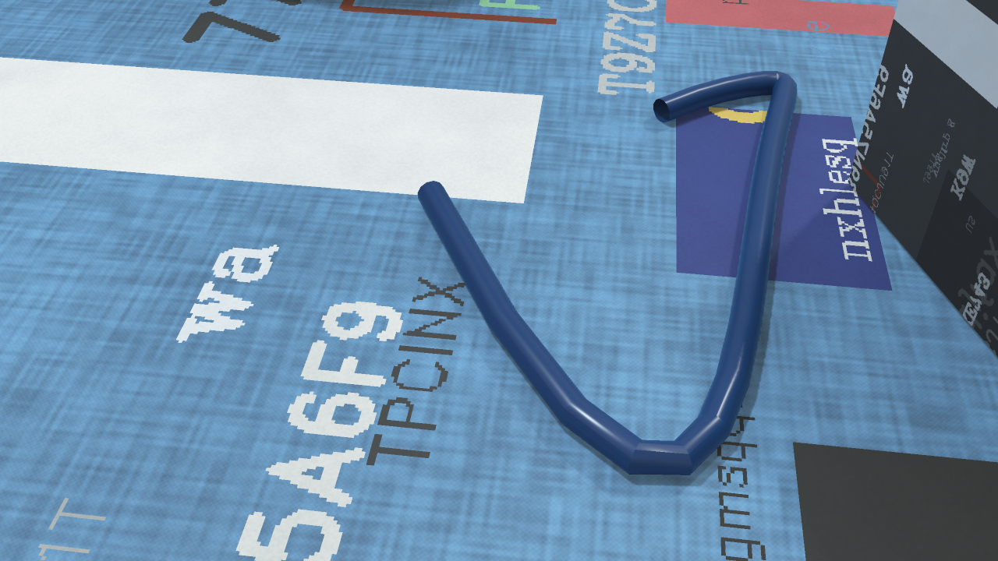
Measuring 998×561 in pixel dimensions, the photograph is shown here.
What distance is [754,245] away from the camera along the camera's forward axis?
21.3 cm

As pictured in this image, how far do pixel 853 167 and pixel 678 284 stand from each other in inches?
2.20

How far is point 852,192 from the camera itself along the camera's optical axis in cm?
23.7

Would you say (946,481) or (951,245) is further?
(951,245)

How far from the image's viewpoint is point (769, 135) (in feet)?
0.800

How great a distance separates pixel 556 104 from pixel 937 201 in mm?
98

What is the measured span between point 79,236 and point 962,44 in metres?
0.183

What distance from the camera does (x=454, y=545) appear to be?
166 mm

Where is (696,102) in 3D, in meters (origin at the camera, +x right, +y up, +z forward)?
(0.049, 0.045, 0.258)

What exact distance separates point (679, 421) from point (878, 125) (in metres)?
0.086

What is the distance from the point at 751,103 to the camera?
266 millimetres

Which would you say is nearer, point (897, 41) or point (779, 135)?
point (897, 41)

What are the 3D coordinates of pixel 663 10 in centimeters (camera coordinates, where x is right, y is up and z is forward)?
(4.8, 8.0, 30.4)

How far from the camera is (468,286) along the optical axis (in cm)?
20.7

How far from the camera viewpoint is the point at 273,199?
0.769ft

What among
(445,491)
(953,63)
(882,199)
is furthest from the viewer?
(882,199)

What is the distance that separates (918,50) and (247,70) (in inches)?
6.59

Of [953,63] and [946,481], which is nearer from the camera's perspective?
[946,481]

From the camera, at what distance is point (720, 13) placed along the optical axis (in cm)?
30.3

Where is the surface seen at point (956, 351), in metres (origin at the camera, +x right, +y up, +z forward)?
(0.088, -0.014, 0.199)

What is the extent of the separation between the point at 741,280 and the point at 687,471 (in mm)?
49

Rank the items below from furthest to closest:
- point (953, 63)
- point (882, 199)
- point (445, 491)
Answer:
point (882, 199)
point (953, 63)
point (445, 491)

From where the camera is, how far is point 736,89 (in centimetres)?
26.2
